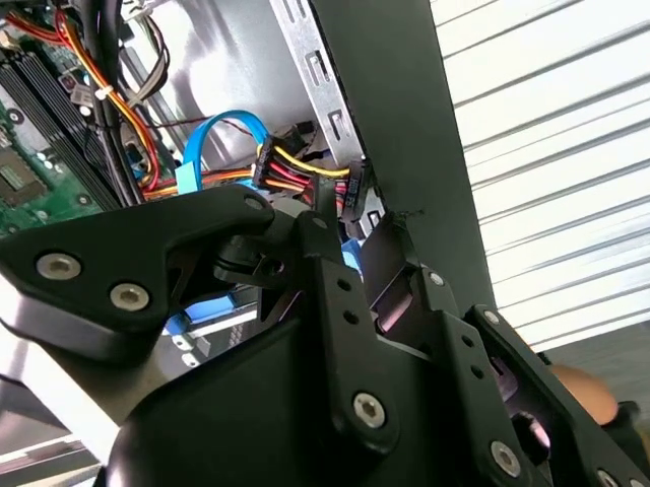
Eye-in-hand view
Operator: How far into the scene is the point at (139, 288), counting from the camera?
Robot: 69 mm
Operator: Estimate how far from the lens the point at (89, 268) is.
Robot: 67 mm
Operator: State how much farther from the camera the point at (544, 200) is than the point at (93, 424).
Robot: 313 mm
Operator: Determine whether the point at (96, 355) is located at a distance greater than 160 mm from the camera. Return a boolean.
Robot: false
